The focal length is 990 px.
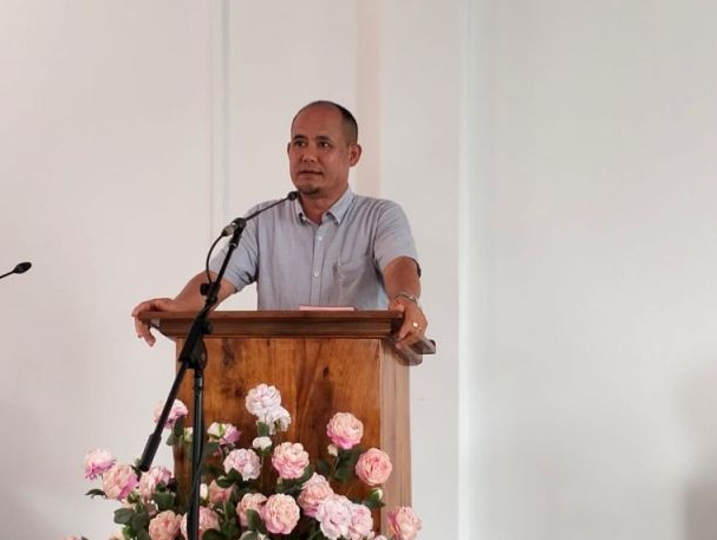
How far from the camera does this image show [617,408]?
4.02 metres

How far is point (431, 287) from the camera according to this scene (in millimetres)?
4051

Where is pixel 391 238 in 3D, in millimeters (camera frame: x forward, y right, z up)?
(2836, 94, 91)

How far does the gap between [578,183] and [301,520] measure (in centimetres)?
241

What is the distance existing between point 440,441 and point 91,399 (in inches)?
62.2

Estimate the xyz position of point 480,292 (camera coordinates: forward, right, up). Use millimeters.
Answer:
(4153, 508, -94)

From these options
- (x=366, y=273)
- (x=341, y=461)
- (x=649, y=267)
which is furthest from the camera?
(x=649, y=267)

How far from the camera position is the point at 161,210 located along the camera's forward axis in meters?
4.40

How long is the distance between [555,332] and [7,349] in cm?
246

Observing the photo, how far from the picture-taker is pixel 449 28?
4.08m

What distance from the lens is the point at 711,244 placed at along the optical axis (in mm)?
4004

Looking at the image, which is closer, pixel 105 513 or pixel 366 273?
pixel 366 273

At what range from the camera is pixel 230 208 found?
4327 millimetres

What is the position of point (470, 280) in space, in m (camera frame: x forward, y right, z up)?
(4.16, 0.47, -0.04)

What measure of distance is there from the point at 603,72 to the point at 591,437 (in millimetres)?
1496

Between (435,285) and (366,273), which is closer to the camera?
(366,273)

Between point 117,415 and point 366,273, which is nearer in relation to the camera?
point 366,273

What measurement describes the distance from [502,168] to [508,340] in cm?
72

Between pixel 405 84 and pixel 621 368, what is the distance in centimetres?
145

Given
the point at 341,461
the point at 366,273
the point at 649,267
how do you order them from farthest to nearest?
the point at 649,267, the point at 366,273, the point at 341,461

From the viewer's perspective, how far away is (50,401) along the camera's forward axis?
176 inches

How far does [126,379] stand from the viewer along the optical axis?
173 inches

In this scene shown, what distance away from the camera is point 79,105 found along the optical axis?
452cm
